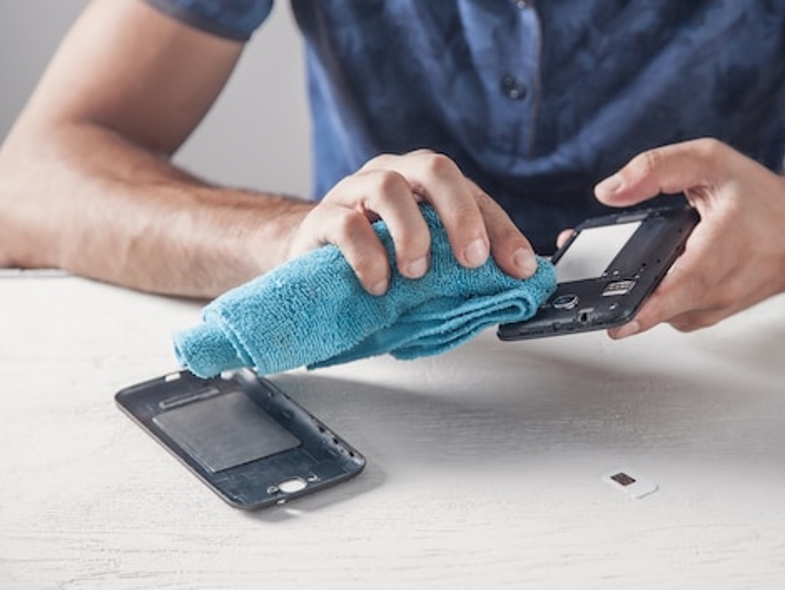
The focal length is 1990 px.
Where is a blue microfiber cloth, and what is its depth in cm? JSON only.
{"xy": [354, 316], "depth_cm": 113.7}
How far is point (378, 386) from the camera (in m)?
1.200
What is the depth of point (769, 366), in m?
1.220
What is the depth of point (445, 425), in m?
1.156
